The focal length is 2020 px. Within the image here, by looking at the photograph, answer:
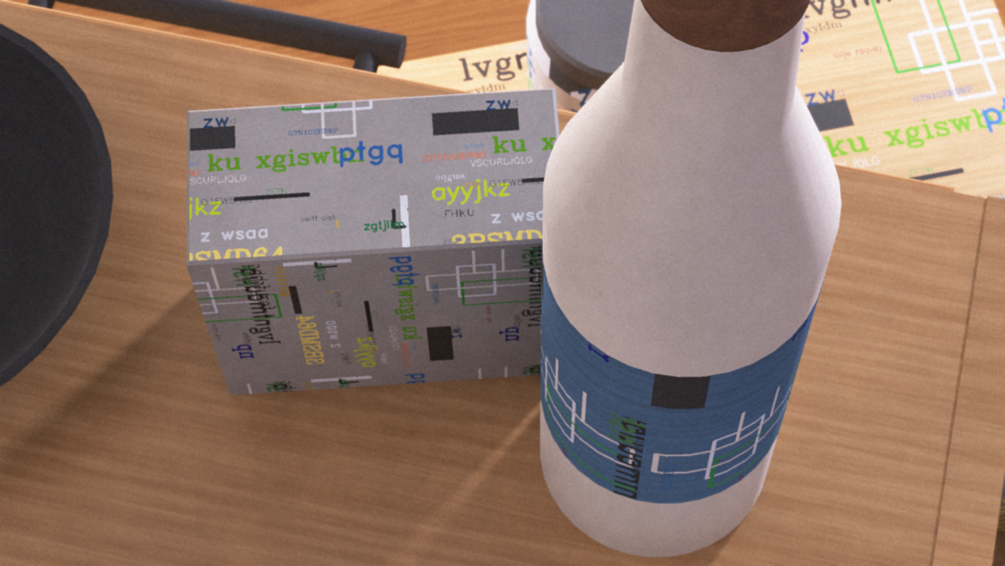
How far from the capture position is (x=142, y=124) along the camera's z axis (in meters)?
0.577

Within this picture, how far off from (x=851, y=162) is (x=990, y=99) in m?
0.080

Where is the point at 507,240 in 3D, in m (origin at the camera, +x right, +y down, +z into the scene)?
(0.001, -0.010, 0.472)

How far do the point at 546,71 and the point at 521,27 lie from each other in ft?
4.102

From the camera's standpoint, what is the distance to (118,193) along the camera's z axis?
0.568 metres

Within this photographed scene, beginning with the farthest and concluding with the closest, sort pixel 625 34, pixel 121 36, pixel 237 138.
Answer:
pixel 625 34 → pixel 121 36 → pixel 237 138

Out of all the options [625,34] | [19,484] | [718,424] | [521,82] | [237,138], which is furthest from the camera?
[521,82]

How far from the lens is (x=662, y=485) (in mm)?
472

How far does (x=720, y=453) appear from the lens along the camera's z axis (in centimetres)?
45.9

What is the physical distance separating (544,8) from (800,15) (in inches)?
21.49

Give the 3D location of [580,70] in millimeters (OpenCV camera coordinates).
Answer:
(33, -91, 863)

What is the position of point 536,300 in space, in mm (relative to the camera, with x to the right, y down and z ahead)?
(8, 4, 500)

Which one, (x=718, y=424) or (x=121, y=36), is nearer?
(x=718, y=424)

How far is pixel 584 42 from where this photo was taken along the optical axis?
34.12 inches

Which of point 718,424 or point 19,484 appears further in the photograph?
point 19,484

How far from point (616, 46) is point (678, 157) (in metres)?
0.507

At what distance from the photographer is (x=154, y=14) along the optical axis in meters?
0.654

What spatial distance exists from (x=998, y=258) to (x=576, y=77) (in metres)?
0.342

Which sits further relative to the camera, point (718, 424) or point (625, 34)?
point (625, 34)

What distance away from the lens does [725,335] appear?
39.8 cm

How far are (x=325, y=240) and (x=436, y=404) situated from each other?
82 mm

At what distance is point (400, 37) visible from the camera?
0.646 meters

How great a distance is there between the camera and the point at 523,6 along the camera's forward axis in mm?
2132
